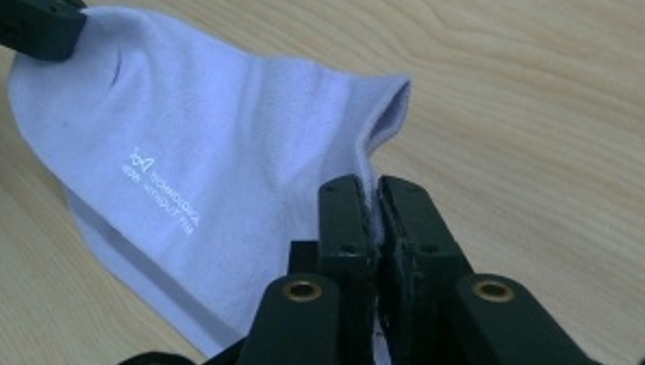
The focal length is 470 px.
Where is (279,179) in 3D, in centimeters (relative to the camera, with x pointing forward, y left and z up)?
(15.1, 1.4, 0.1)

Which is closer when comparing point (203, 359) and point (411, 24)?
point (203, 359)

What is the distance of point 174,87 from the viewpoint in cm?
18.2

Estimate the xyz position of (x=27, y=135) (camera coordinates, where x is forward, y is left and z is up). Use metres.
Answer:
(0.184, 0.115, 0.018)

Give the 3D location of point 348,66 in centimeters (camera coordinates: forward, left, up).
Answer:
(23.2, -1.3, 5.7)

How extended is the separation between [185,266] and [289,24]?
0.149 m

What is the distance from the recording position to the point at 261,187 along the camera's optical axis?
6.14 inches

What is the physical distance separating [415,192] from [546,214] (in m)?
0.107

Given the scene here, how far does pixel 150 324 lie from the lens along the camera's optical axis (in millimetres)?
183

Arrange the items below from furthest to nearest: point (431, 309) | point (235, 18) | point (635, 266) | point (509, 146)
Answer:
point (235, 18), point (509, 146), point (635, 266), point (431, 309)

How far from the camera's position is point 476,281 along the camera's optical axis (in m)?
0.072

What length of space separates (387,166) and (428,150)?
0.019 m

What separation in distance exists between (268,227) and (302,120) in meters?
0.037

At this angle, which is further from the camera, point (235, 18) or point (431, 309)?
point (235, 18)

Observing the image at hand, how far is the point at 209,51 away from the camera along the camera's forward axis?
185 millimetres

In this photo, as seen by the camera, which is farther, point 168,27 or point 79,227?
point 79,227

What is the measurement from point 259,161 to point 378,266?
78 mm

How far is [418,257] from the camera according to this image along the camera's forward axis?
75mm

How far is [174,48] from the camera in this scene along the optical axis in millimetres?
185

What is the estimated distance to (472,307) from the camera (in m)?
0.066

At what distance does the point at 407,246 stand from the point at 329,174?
0.190 feet

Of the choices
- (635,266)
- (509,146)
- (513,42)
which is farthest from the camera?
(513,42)

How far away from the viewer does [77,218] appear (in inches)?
8.24
